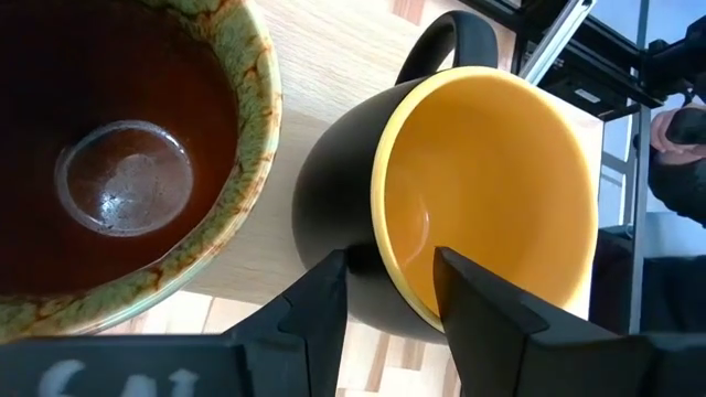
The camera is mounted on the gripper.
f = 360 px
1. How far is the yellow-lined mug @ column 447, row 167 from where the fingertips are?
approx. 0.081 m
